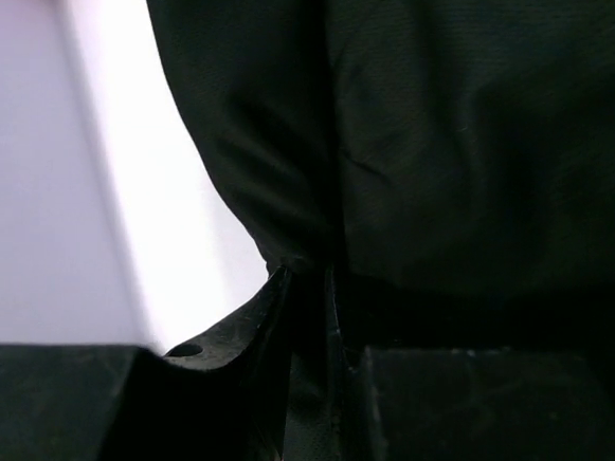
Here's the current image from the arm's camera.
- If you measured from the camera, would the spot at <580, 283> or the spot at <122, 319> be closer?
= spot at <580, 283>
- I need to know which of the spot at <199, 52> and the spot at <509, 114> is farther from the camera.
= spot at <199, 52>
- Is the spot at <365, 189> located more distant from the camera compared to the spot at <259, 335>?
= yep
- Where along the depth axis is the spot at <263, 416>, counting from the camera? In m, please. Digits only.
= 0.078
